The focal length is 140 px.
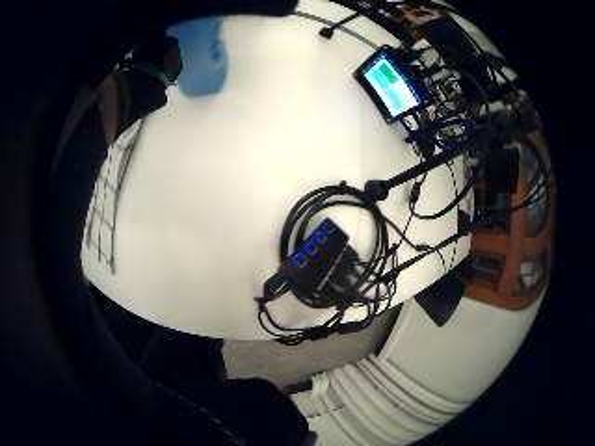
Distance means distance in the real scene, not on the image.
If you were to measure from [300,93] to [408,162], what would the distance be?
242 mm

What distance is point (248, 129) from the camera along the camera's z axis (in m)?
0.151

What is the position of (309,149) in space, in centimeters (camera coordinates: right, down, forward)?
(1.0, -8.5, 17.3)

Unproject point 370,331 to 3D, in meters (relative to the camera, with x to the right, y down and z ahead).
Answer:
(0.544, 0.925, 0.818)

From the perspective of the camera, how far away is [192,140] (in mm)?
132

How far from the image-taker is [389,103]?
0.598 ft

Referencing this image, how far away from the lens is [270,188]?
0.522 feet

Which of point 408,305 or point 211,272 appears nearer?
point 211,272

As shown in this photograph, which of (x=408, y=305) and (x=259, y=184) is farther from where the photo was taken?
(x=408, y=305)

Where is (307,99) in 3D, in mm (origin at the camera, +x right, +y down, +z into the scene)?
(9, -173, 171)

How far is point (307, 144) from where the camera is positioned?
0.172 m

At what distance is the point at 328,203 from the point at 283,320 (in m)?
0.173

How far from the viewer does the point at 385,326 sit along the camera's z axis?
825mm

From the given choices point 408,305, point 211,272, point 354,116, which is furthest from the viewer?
point 408,305

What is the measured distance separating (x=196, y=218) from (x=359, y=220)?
219mm

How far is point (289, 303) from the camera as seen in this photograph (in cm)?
16.9

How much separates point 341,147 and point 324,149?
2.8 centimetres

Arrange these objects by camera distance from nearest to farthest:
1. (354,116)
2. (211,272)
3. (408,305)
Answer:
(211,272) → (354,116) → (408,305)

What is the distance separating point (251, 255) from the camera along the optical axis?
152 millimetres

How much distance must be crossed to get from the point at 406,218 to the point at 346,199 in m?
0.149

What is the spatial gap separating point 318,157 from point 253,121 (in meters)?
0.097

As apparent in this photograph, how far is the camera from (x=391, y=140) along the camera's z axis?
0.220 meters
